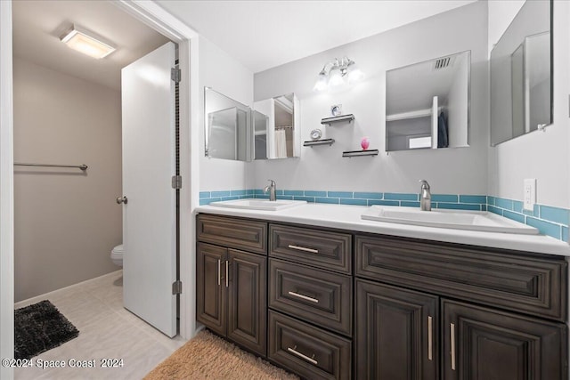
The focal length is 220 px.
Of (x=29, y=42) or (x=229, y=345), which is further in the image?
(x=29, y=42)

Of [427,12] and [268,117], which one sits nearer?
[427,12]

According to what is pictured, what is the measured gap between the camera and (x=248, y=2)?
1.37m

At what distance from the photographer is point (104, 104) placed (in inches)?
102

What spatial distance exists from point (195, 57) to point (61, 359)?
7.22ft

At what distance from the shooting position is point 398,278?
0.93 metres

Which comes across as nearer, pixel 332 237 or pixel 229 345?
pixel 332 237

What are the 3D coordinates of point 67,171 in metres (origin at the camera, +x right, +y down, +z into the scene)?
(-2.30, -0.20, 2.32)

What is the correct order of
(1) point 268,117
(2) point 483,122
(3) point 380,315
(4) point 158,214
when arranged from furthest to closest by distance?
(1) point 268,117, (4) point 158,214, (2) point 483,122, (3) point 380,315

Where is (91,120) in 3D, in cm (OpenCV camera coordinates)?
(-219, -79, 248)

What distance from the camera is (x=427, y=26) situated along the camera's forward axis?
147cm

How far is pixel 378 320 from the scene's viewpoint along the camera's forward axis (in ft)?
3.19

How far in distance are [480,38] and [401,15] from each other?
496 millimetres

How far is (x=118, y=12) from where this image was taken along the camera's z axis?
1.47 m

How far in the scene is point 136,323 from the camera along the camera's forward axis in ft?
5.73

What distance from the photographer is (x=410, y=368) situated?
91cm

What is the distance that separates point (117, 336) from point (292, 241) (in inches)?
59.8

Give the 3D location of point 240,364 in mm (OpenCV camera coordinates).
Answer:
(-270, 1070, 1344)

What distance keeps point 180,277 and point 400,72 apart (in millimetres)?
2176

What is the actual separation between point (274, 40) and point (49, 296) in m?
3.14

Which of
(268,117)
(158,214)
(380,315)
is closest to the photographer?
(380,315)

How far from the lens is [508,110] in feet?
3.46

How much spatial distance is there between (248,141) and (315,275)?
151 cm
